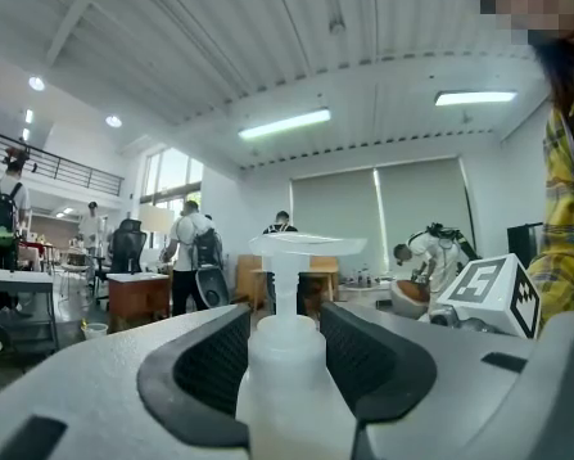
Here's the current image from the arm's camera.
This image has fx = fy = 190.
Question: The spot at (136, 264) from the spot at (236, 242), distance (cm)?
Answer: My estimate is 230.9 centimeters.

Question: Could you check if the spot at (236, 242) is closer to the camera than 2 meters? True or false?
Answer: false

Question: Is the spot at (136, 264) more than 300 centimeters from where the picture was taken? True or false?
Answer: false

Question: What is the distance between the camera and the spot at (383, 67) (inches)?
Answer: Roughly 60.7 inches.

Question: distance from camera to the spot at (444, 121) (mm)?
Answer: I'd estimate 2397 millimeters.

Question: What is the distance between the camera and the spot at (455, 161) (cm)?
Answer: It's 297.7 centimeters away.

